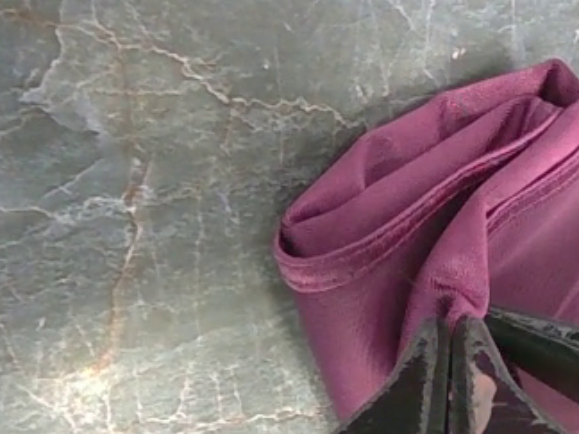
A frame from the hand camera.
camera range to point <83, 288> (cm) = 14.9
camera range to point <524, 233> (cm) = 17.3
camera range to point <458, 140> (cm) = 16.5
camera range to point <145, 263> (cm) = 15.3
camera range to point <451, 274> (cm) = 15.5
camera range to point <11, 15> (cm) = 13.0
